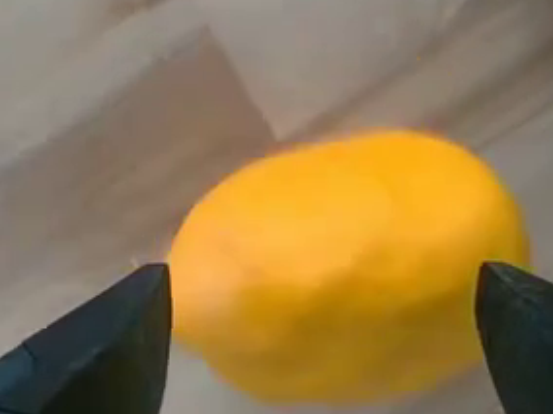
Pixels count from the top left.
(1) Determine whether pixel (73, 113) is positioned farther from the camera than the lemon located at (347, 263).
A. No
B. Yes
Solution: B
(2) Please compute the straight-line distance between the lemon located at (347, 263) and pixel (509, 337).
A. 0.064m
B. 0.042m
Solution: B
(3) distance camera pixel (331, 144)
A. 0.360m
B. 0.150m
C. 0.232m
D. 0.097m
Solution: B
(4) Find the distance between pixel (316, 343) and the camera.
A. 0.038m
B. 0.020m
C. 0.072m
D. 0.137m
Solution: D
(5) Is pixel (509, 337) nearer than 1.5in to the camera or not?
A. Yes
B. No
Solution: B
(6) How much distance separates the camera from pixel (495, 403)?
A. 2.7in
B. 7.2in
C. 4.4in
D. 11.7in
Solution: B
